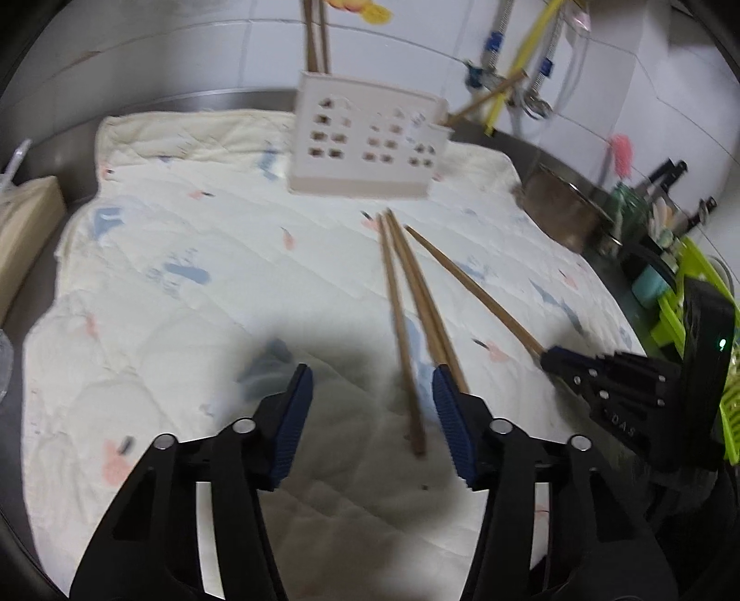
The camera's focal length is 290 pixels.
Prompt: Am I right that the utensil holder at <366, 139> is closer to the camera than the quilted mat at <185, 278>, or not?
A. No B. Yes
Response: A

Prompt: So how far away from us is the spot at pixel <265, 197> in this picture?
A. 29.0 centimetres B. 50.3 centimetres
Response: A

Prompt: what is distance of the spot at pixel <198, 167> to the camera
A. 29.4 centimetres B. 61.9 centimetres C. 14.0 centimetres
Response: A

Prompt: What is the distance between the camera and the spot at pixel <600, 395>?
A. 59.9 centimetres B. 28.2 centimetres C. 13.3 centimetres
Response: C

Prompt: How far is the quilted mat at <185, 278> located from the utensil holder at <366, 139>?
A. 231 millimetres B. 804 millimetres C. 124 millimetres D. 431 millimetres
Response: A

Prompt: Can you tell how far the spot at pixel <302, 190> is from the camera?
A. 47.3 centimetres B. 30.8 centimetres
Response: B

